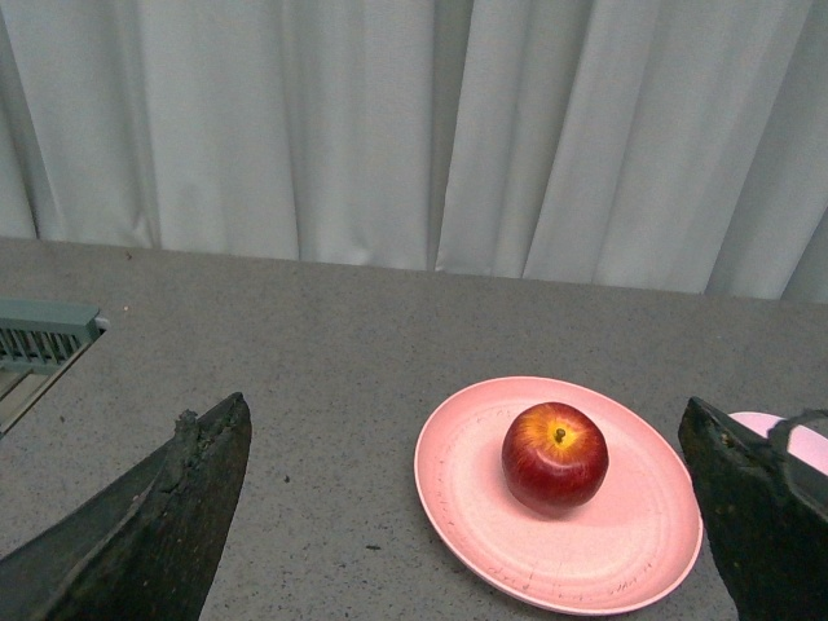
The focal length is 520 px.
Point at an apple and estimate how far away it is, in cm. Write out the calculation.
Position in the image: (553, 456)
Edges: (529, 507), (578, 410)
Size in the image = √((578 - 529)² + (507 - 410)²) = 109 px
Actual size ≈ 8.3 cm
Distance from the camera = focal length · actual size / size in the image = 520 · 8.3 / 109 = 39.6 cm
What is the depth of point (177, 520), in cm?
7.4
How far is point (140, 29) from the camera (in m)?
0.61
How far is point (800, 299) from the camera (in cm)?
75.7
